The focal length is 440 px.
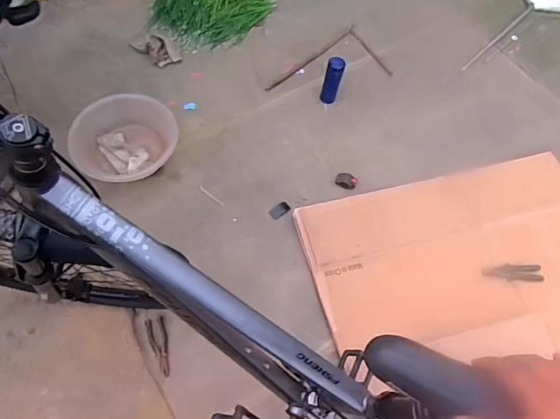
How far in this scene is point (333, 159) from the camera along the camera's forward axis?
1514 millimetres

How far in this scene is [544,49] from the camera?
1.811 meters

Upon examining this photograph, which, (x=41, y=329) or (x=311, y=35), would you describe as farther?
(x=311, y=35)

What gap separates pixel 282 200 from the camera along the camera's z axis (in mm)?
1427

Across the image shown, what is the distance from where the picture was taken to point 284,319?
124.9cm

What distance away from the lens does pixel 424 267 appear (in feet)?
4.365

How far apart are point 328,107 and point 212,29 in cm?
55.8

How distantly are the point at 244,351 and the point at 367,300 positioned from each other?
2.053ft

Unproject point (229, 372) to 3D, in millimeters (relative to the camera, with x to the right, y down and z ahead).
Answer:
(-132, 428, 1154)

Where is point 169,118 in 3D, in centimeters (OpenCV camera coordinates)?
(-36.7, -30.1, 145.4)

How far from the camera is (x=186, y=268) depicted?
1.917 feet

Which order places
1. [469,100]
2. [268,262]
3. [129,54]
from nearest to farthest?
[268,262] → [129,54] → [469,100]

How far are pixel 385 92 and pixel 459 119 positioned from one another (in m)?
0.393

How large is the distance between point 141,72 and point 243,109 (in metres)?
0.399

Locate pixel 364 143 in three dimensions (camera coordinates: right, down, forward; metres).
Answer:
(0.303, -0.238, 1.573)

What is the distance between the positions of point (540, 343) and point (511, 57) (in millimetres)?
1151

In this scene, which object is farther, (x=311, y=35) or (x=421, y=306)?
(x=311, y=35)

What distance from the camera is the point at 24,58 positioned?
1.598 meters

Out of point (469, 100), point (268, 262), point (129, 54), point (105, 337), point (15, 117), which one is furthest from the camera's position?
point (469, 100)

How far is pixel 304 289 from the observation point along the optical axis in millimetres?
1302

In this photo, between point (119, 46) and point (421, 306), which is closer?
point (421, 306)

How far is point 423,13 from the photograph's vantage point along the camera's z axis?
6.440 ft

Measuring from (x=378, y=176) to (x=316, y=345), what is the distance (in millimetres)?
618
